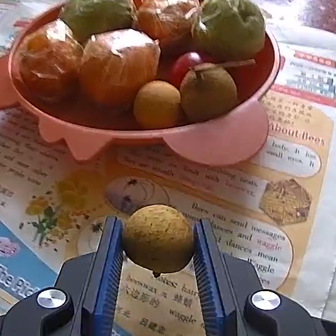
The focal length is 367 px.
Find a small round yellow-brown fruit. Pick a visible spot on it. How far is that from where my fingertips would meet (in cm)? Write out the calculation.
Where the fingertips would meet: at (159, 241), depth ≈ 12.9 cm
Small round yellow-brown fruit: at (158, 238), depth ≈ 11.0 cm
Forward = object depth - fingertip depth = 11.0 - 12.9 = -1.9 cm
Right of the fingertips ≈ -0.1 cm
Down from the fingertips ≈ -0.7 cm
Total distance = sqrt(forward^2 + right^2 + down^2) = sqrt((-1.9)^2 + (-0.1)^2 + (-0.7)^2) = 2.0 cm
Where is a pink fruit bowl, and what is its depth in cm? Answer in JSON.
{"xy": [161, 134], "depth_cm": 15.4}
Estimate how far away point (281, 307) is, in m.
0.075
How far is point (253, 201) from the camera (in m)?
0.159
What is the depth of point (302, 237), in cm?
14.5
